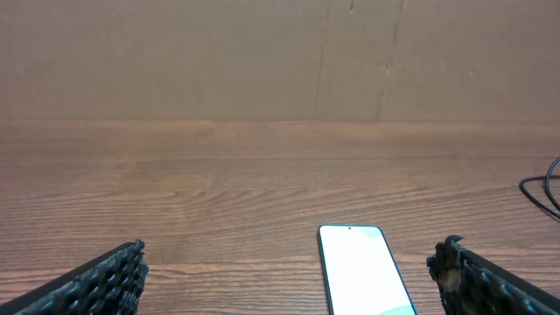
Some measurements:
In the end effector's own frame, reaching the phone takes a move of 3.2 in to the right, 6.3 in down and 4.6 in forward.
